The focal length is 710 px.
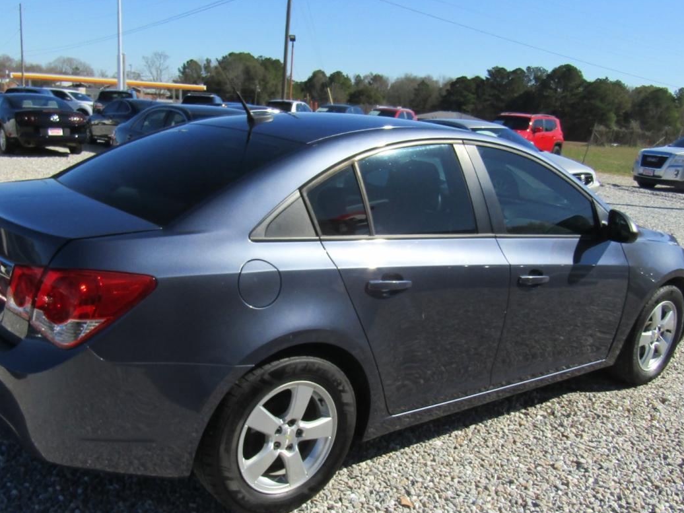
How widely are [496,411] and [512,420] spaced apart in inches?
5.2

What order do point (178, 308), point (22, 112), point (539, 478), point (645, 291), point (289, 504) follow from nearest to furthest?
point (178, 308) → point (289, 504) → point (539, 478) → point (645, 291) → point (22, 112)

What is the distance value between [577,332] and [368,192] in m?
1.63

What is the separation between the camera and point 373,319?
2.97 metres

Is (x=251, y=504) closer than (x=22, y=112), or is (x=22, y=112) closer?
(x=251, y=504)

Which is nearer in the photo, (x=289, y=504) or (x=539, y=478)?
(x=289, y=504)

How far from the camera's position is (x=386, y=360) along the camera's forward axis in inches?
120

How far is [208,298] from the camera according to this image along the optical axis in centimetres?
251

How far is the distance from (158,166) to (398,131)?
1121mm

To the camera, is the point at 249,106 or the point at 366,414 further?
the point at 249,106

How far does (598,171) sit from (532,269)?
24793 millimetres

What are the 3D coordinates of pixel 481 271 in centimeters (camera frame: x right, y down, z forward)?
(65, 7, 338)

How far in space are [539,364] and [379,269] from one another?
53.0 inches

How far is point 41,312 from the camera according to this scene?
7.96 feet

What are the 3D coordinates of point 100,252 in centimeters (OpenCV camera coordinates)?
(-83, -1, 241)

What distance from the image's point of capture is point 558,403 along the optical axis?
14.3ft

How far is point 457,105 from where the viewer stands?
7192 cm

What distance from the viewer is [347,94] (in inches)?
3087

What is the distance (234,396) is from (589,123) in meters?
66.0

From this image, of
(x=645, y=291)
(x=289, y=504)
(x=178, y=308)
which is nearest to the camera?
(x=178, y=308)

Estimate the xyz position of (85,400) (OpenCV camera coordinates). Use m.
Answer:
(-0.89, 0.50, 2.41)

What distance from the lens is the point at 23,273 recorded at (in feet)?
8.18

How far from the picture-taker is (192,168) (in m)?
3.06
